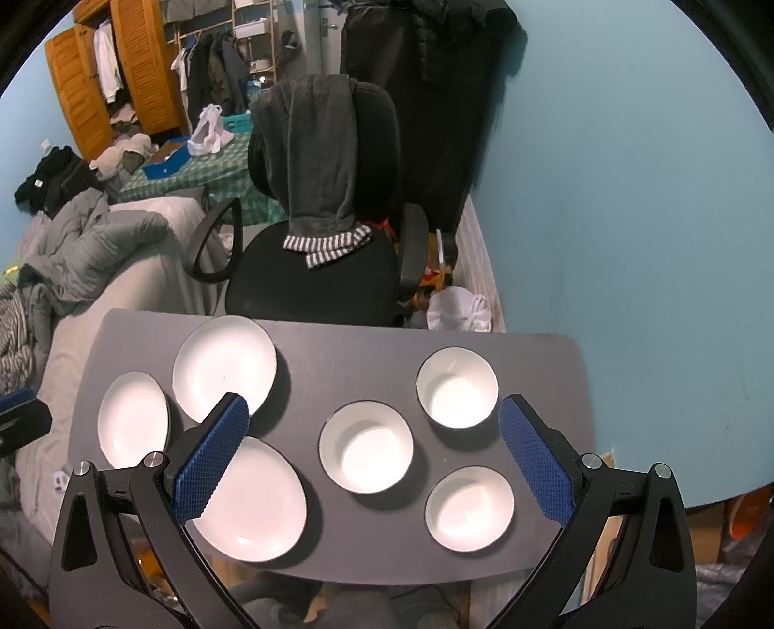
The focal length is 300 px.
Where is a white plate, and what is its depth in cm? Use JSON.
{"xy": [230, 354], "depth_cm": 41.4}
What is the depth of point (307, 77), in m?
0.578
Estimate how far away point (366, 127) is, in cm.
65.4
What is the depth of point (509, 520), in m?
0.265
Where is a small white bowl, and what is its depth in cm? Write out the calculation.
Location: (458, 389)
Edge pixels: (424, 409), (491, 367)
Size in pixels = sqrt((491 - 424)^2 + (409 - 367)^2) = 79 px
Actual size: about 10.6 cm
Depth = focal length * actual size / size in pixels = 300 * 10.6 / 79 = 40.3 cm
